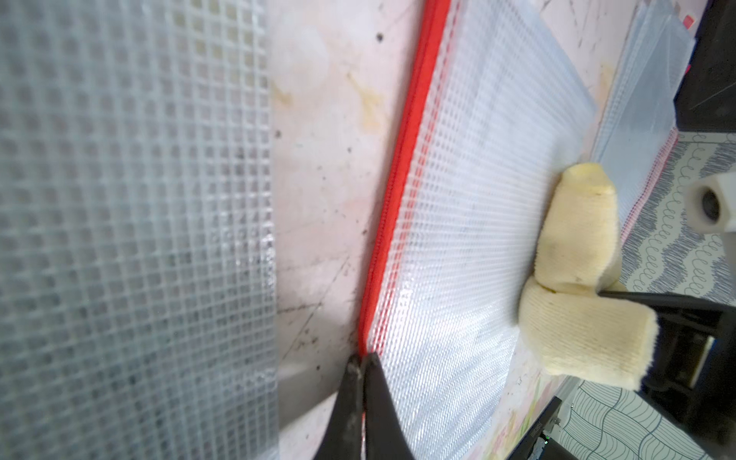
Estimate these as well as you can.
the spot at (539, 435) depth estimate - 35.8cm
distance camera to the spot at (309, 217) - 6.6cm
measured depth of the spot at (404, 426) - 12.3cm
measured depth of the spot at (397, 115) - 7.3cm
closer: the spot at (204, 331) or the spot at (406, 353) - the spot at (204, 331)
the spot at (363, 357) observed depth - 9.0cm
